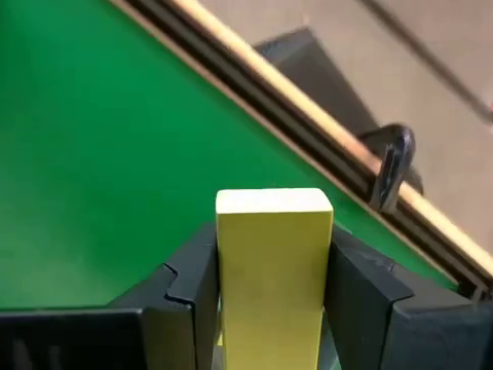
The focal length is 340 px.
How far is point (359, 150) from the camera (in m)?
0.30
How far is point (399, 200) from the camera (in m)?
0.30
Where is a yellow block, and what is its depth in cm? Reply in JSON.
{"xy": [273, 221], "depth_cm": 8.2}
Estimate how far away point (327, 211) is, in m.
0.08
